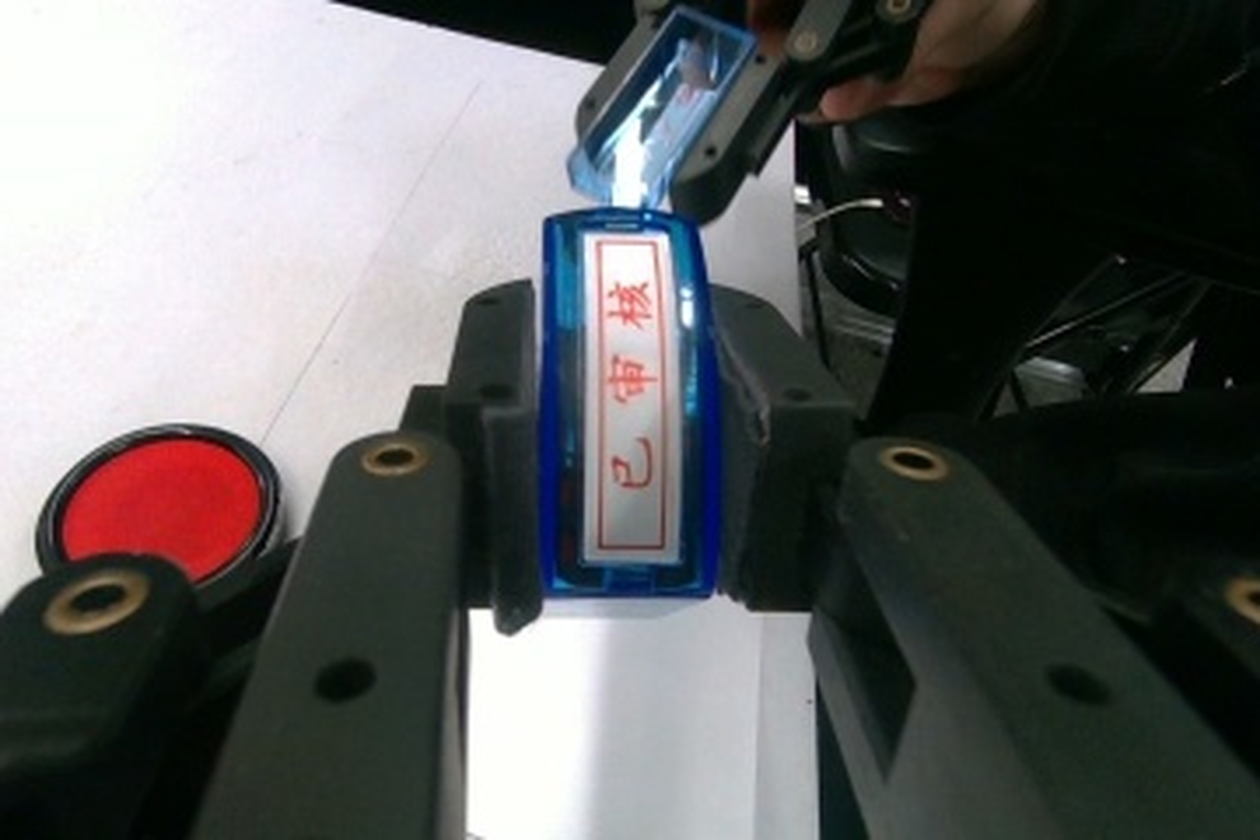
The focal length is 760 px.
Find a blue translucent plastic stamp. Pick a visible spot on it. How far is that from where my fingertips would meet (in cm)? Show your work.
Where the fingertips would meet: pixel (593, 387), depth: about 10.8 cm
Blue translucent plastic stamp: pixel (628, 379), depth: about 8.0 cm
Ahead = object depth - fingertip depth = 8.0 - 10.8 = -2.8 cm
Right of the fingertips: about 0.2 cm
Down from the fingertips: about 0.0 cm
Distance = sqrt(ahead^2 + right^2 + down^2) = sqrt((-2.8)^2 + 0.2^2 + 0.0^2) = 2.8 cm
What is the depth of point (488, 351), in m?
0.088
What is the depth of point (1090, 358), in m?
0.847
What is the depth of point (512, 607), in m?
0.088
